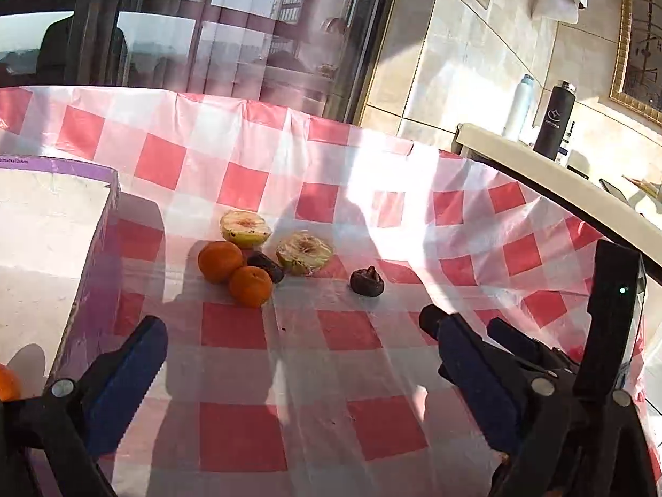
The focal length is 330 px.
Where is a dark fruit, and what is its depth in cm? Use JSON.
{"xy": [268, 266], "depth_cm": 32.9}
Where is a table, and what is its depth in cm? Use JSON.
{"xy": [359, 431], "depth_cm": 21.0}
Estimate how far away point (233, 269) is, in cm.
31.3
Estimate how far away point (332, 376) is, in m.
0.255
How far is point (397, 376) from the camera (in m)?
0.268
